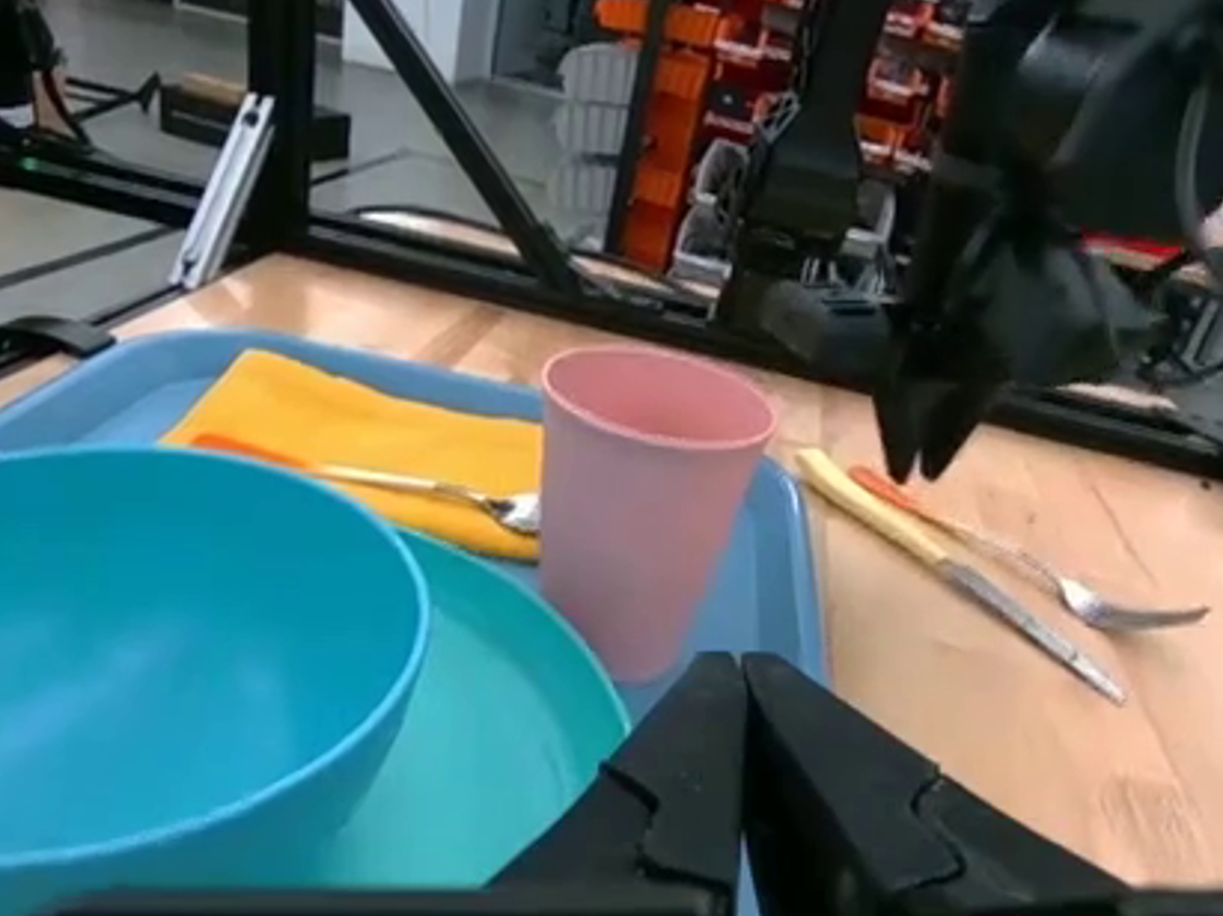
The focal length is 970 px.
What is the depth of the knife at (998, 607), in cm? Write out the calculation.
Real size ≈ 21.6 cm
Edge pixels: (797, 454), (1123, 703)
Apparent size = √((1123 − 797)² + (703 − 454)²) = 410 px
Depth = focal length × real size ÷ apparent size = 970 × 21.6 ÷ 410 = 51.1 cm
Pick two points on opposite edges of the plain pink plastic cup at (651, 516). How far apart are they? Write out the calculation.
Real size ≈ 6.6 cm
Edge pixels: (544, 472), (725, 546)
Apparent size = √((725 − 544)² + (546 − 472)²) = 196 px
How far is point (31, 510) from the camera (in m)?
0.259
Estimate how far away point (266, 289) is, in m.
0.642
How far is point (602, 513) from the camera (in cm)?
30.8
